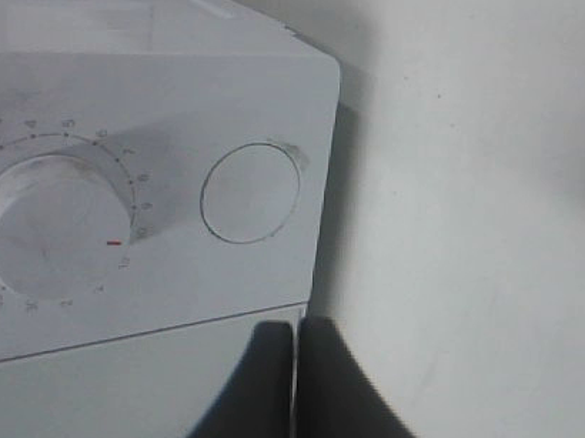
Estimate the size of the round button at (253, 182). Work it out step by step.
Physical size ≈ 3.4 cm
Edges: (233, 243), (266, 144)
Size in pixels = √((266 - 233)² + (243 - 144)²) = 104 px
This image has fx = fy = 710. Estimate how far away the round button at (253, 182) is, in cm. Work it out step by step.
Distance from the camera = focal length × physical size / size in pixels = 710 × 3.4 / 104 = 23.2 cm
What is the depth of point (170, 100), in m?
0.20
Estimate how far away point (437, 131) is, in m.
0.21
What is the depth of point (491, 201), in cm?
19.7
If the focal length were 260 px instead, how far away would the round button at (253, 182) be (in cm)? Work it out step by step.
Distance from the camera = focal length × physical size / size in pixels = 260 × 3.4 / 104 = 8.5 cm
